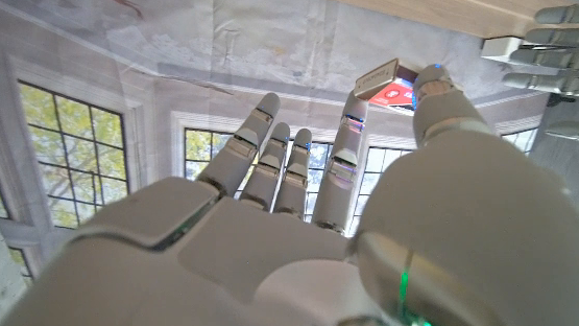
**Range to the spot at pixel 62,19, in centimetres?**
43 centimetres

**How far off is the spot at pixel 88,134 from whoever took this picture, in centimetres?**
49 centimetres

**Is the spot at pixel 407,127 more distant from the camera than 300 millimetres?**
Yes

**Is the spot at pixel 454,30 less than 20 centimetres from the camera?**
No

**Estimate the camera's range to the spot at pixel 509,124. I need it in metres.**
0.73 metres

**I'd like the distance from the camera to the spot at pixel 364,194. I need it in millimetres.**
661 millimetres

